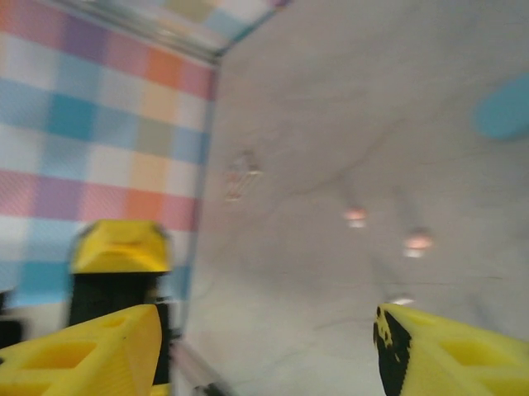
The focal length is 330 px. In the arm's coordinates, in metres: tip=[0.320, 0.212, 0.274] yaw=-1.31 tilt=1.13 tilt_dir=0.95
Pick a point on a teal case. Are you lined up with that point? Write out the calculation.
Teal case: at (504, 111)
Where the gripper would land if it went straight down: right of the picture
Gap right in the picture ≈ 0.012 m (as if seen from straight overhead; perspective puts the point's pixel left of the landing spot)
Gap up in the picture ≈ 0.151 m
Picture right, in the arm's axes = (cos(yaw), sin(yaw)) = (cos(-1.31), sin(-1.31)) = (0.258, -0.966)
Picture up, in the arm's axes = (-sin(yaw), cos(yaw)) = (0.966, 0.258)
Move = gap right × picture right + gap up × picture up = 0.012 × (0.258, -0.966) + 0.151 × (0.966, 0.258) = (0.149, 0.027) m
Target = tip + move = (0.320, 0.212) + (0.149, 0.027) = (0.469, 0.239) m
Distance to move = √(0.149² + 0.027²) = 0.151 m
Lined up (within 0.02 m)? 0.151 ≥ 0.02, so no
